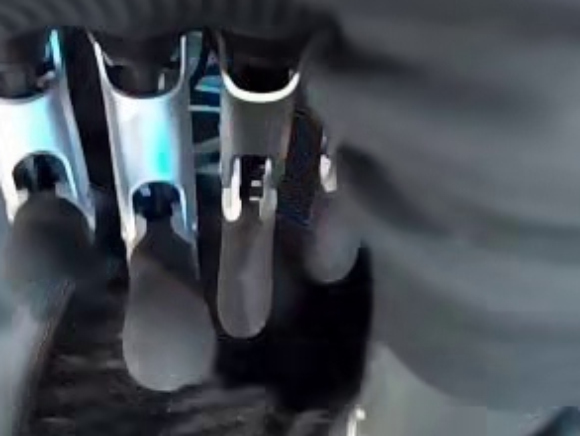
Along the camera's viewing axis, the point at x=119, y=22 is 7 cm out.
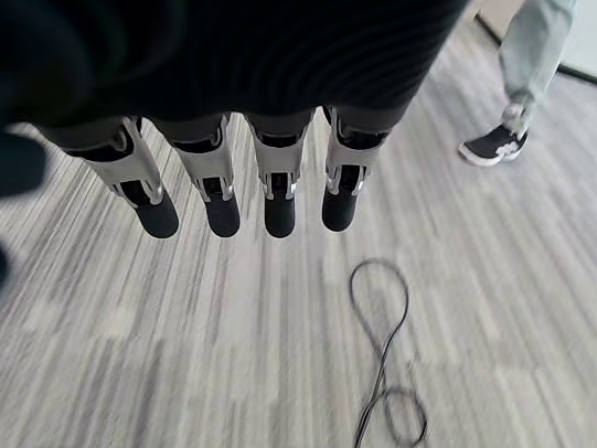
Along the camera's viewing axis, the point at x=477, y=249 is 81 cm out.
